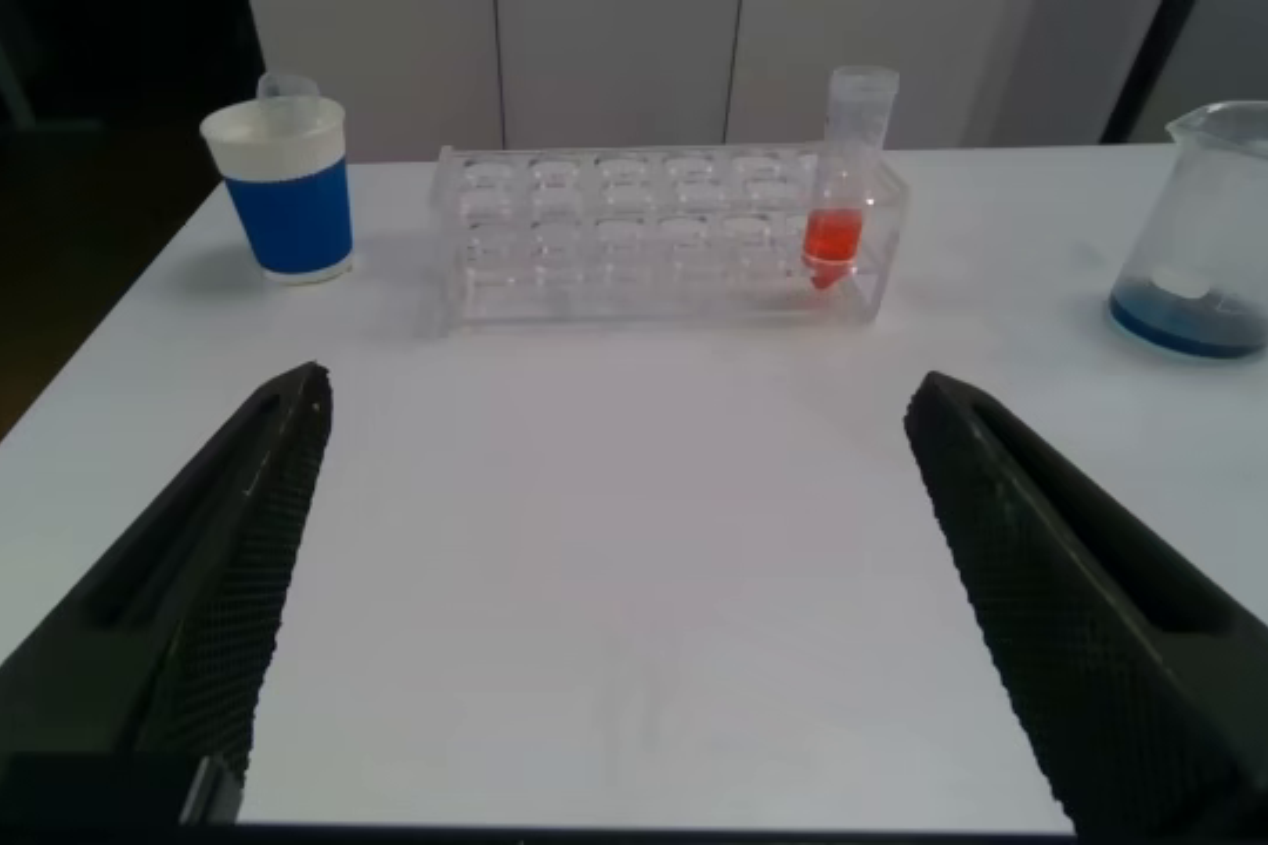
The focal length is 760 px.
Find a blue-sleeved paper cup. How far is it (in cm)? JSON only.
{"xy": [282, 172], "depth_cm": 41.1}
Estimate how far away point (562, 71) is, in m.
1.298
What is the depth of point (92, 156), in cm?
267.2
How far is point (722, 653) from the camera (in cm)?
26.2
